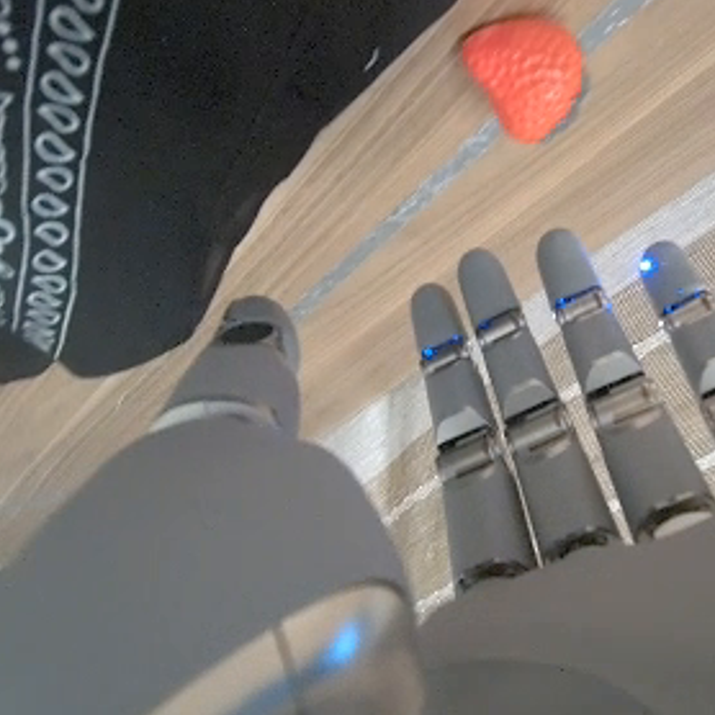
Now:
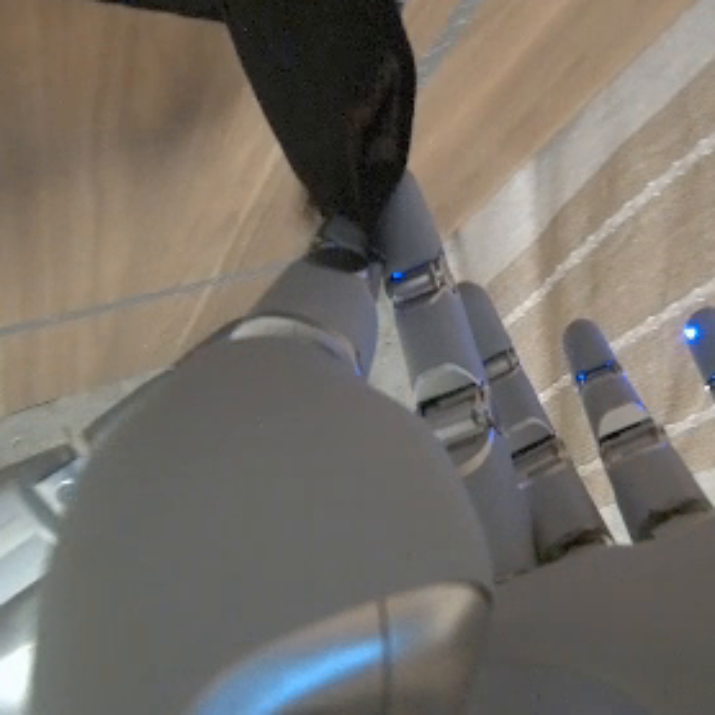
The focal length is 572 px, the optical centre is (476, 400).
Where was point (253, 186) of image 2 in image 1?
[60, 427]
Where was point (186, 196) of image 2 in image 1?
out of view
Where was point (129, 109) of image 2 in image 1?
out of view
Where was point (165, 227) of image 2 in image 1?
out of view
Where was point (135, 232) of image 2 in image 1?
out of view
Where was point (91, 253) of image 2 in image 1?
out of view
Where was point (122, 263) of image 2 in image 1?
out of view
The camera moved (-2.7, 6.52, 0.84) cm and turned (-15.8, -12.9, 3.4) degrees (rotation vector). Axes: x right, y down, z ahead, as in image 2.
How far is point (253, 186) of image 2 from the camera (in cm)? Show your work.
Same point in image 1: (60, 427)
Lens distortion: small, but non-square pixels can throw off triangulation
Estimated depth ≈ 43.3 cm
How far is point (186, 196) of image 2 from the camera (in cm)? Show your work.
Same point in image 1: out of view, so can't triangulate
Estimated depth ≈ 39.8 cm
